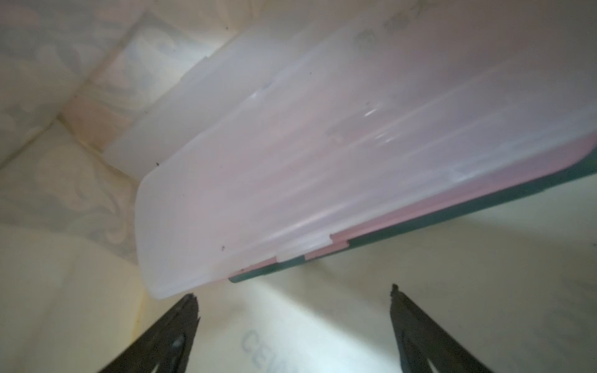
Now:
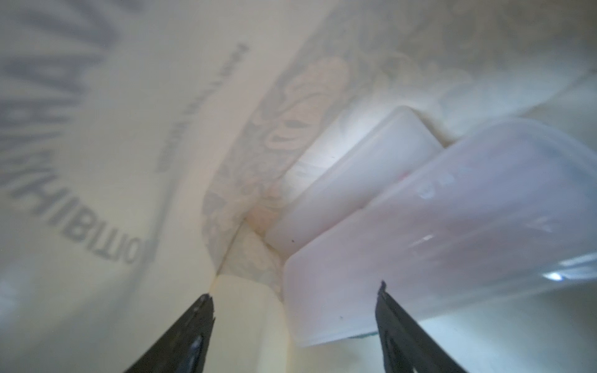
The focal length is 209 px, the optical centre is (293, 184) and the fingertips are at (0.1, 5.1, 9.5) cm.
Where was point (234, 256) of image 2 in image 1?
[5, 185]
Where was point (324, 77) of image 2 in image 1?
out of view
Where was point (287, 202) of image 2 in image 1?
[148, 102]
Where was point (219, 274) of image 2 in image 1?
out of view
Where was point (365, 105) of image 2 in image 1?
out of view
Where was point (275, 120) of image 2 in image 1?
out of view
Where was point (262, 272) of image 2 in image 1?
[78, 215]
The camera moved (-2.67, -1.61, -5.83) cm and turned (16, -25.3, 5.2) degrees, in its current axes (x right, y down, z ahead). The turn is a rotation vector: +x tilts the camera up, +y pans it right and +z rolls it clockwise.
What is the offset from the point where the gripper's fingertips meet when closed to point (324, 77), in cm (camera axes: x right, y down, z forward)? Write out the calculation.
Match in image 1: out of view, so can't triangulate
Estimated depth ≈ 12.6 cm
Right of the camera ≈ 1.9 cm
Down from the camera ≈ -6.0 cm
From the fingertips = (right, down, depth) - fingertips = (1.9, -6.0, 12.6) - (0.1, 5.1, 9.5) = (1.8, -11.1, 3.1) cm
Is that point where the fingertips would close? no
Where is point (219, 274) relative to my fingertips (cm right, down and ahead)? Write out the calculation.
Match in image 1: out of view, so can't triangulate
Estimated depth ≈ 20.4 cm
Right of the camera ≈ -7.3 cm
Down from the camera ≈ 8.2 cm
From the fingertips = (right, down, depth) - fingertips = (-7.3, 8.2, 20.4) - (0.1, 5.1, 9.5) = (-7.4, 3.1, 10.9) cm
Is that point where the fingertips would close? no
